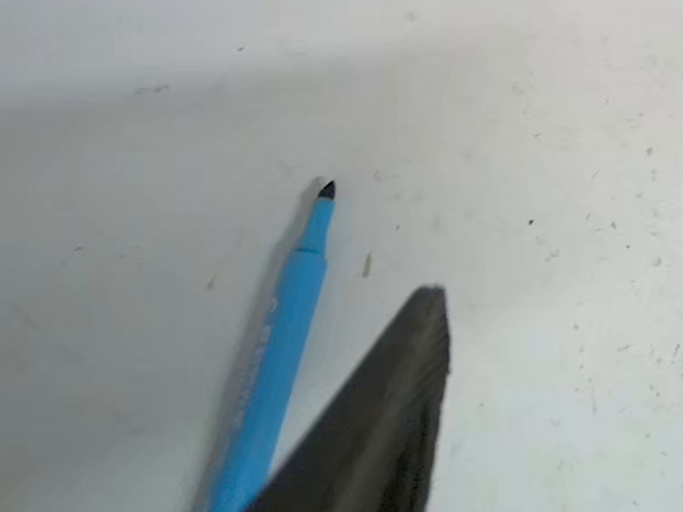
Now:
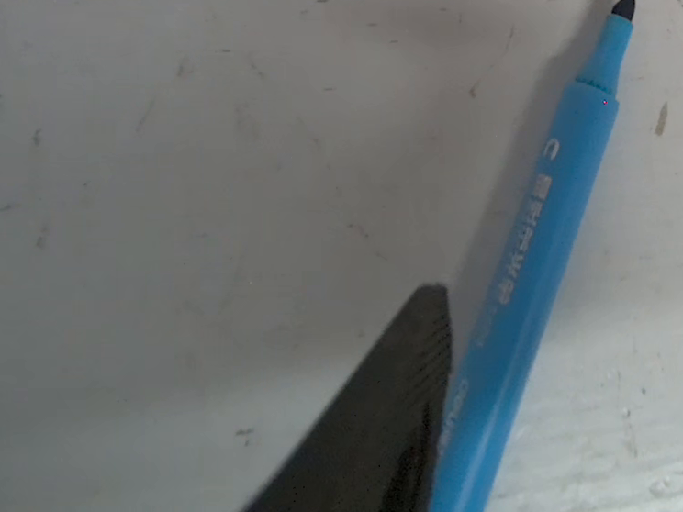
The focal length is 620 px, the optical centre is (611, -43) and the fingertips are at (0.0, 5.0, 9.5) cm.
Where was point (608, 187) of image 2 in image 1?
[324, 324]
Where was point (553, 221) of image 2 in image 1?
[276, 358]
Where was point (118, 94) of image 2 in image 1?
out of view
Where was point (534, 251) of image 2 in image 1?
[261, 383]
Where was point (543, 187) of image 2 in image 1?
[266, 334]
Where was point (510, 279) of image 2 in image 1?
[242, 409]
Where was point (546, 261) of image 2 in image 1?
[272, 388]
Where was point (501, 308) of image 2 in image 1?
[235, 433]
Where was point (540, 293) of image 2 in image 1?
[268, 413]
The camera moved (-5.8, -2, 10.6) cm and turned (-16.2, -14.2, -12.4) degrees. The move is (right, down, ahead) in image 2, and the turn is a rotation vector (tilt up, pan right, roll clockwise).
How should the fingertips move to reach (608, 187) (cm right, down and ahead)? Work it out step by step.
Same point in image 1: (324, 324)
Lens distortion: small
Corrected for the turn = (324, 324) rotated by (16.2, 14.2, 12.4) degrees = (471, 57)
Disparity in x = 471 - 608 = -137 px
Pixels from centre = 471 - 611 = -140 px
Depth = (focal length · move right - pixels from centre · move ahead) / disparity = (620 · (-5.8) - (-140) · 10.6) / (-137) = (-3596 - (-1484)) / (-137) = -2112 / (-137) = 15.4 cm
Right of the camera ≈ -0.1 cm
Down from the camera ≈ 5.4 cm
Offset = (right, down, depth) - fingertips = (-0.1, 5.4, 15.4) - (0.0, 5.0, 9.5) = (-0.1, 0.4, 5.9) cm
Between the fingers? no
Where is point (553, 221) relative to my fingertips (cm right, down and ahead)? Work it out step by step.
Same point in image 1: (276, 358)
Lens distortion: small, but non-square pixels can throw off triangulation
Depth by eye ≈ 14.5 cm
Right of the camera ≈ -1.4 cm
Down from the camera ≈ 5.8 cm
Offset = (right, down, depth) - fingertips = (-1.4, 5.8, 14.5) - (0.0, 5.0, 9.5) = (-1.4, 0.8, 5.0) cm
Between the fingers? no
